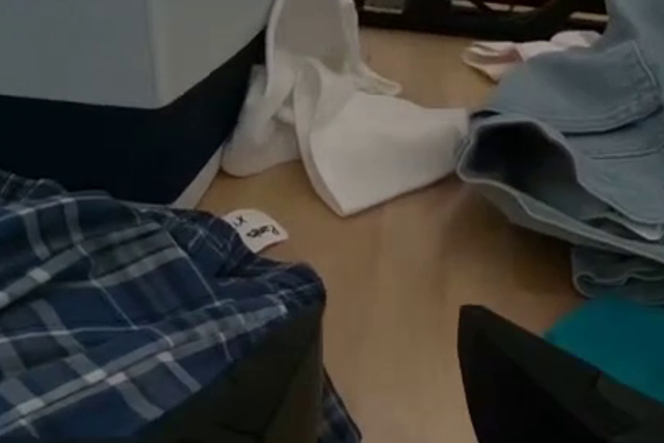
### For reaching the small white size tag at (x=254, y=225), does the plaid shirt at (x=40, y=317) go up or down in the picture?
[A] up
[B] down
[A]

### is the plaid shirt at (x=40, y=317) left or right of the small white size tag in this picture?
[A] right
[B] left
[B]

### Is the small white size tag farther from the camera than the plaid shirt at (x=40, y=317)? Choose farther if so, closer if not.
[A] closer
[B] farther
[B]

